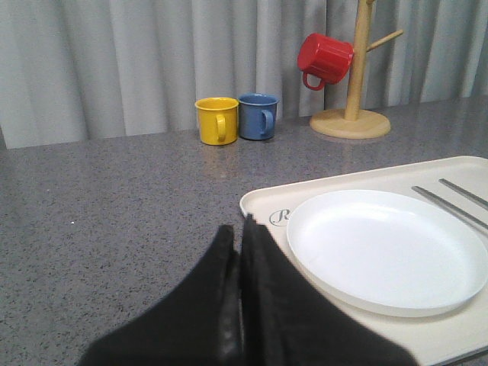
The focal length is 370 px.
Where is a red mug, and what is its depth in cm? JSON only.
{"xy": [324, 56], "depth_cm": 62.0}
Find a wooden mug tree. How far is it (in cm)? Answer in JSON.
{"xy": [351, 122], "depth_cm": 71.1}
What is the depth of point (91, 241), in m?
0.401
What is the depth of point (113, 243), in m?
0.396
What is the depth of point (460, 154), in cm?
59.3
